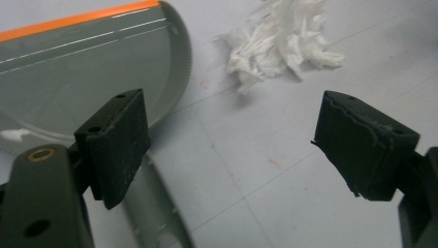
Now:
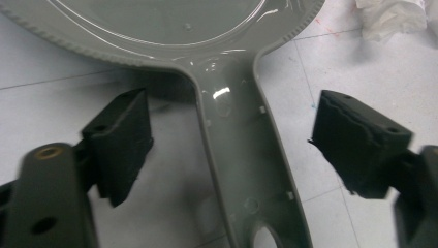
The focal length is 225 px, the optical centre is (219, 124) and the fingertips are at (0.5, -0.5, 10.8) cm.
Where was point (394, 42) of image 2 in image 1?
[266, 86]
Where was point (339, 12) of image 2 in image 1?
[221, 78]
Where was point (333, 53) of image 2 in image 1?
[221, 106]
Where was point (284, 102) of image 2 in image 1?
[190, 149]
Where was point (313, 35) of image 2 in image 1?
[204, 98]
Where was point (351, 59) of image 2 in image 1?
[236, 106]
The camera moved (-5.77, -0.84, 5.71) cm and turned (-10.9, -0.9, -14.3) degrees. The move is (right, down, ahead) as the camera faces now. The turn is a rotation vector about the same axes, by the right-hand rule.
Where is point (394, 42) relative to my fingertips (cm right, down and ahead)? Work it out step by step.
Match in image 1: (266, 86)
Lens distortion: small
Without the rotation = (266, 86) rotated by (10.9, 0.9, 14.3) degrees = (286, 54)
Disparity in x = 286 - 394 = -108 px
Pixels from centre = 286 - 219 = 67 px
Depth = (focal length · move right - pixels from centre · move ahead) / disparity = (225 · (-5.77) - 67 · 5.71) / (-108) = (-1298.25 - 382.57) / (-108) = -1680.82 / (-108) = 15.6 cm
Right of the camera ≈ 12.3 cm
Down from the camera ≈ -5.7 cm
From the fingertips = (right, down, depth) - fingertips = (12.3, -5.7, 15.6) - (0.5, -0.5, 10.8) = (11.8, -5.2, 4.8) cm
Between the fingers? no
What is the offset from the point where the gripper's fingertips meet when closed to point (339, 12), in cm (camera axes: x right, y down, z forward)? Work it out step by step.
Match in image 1: (221, 78)
Lens distortion: small
Without the rotation = (221, 78) rotated by (10.9, 0.9, 14.3) degrees = (242, 34)
Disparity in x = 242 - 339 = -97 px
Pixels from centre = 242 - 219 = 23 px
Depth = (focal length · move right - pixels from centre · move ahead) / disparity = (225 · (-5.77) - 23 · 5.71) / (-97) = (-1298.25 - 131.33) / (-97) = -1429.58 / (-97) = 14.7 cm
Right of the camera = (x - centre x) · depth / focal length = (339 - 219) · 14.7 / 225 = 7.8 cm
Down from the camera = (y - centre y) · depth / focal length = (12 - 124) · 14.7 / 225 = -7.3 cm
From the fingertips = (right, down, depth) - fingertips = (7.8, -7.3, 14.7) - (0.5, -0.5, 10.8) = (7.3, -6.8, 3.9) cm
Between the fingers? no
